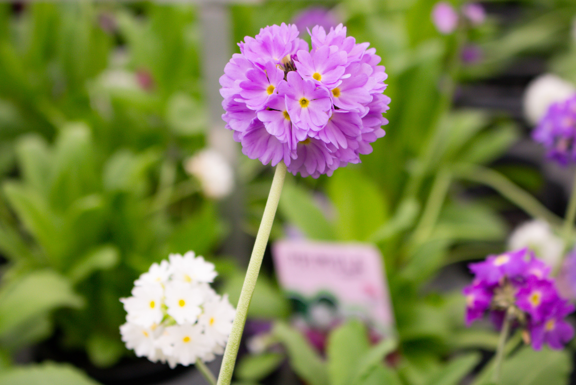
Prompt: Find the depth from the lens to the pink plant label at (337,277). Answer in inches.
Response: Approx. 16.5in

